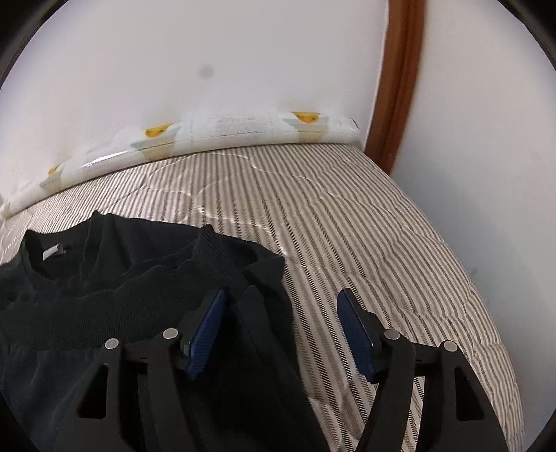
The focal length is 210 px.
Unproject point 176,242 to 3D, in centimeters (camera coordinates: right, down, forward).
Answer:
(-8.4, 0.5, 15.2)

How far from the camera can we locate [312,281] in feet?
0.522

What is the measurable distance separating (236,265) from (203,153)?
193 millimetres

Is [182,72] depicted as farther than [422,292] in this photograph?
Yes

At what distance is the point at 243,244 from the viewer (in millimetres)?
159

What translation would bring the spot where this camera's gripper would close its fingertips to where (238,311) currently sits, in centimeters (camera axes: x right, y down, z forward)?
(-2.6, 0.6, -1.6)

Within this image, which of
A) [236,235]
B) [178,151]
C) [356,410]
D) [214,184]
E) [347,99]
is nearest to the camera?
[356,410]

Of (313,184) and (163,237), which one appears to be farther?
(313,184)

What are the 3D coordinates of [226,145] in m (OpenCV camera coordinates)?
(-0.079, -0.125, 0.272)

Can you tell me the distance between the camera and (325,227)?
19.5 cm

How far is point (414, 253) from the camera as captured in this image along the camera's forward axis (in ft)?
0.617

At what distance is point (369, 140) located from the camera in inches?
15.71

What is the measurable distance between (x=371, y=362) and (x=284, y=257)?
0.379 ft

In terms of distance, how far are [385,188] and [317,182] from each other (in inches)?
3.65

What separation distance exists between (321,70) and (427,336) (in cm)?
39.0

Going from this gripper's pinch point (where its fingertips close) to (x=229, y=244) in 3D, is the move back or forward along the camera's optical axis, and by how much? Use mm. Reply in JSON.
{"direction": "forward", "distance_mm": 28}

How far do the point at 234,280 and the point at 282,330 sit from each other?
4.4 cm

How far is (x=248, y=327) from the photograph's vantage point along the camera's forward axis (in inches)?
4.25

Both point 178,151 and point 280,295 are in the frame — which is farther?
point 178,151

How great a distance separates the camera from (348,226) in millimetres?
199

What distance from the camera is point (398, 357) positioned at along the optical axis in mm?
56

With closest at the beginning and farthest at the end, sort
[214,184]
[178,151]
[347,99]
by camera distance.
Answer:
1. [214,184]
2. [178,151]
3. [347,99]

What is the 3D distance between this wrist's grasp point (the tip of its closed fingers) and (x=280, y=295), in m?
0.008

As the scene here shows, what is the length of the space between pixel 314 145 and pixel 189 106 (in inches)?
8.06

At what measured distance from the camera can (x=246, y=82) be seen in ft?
0.871

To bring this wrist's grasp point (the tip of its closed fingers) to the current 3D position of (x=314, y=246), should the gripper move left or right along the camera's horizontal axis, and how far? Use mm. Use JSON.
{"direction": "right", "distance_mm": 25}

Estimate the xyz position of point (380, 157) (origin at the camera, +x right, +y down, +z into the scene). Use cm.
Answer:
(21.1, -17.1, 41.3)
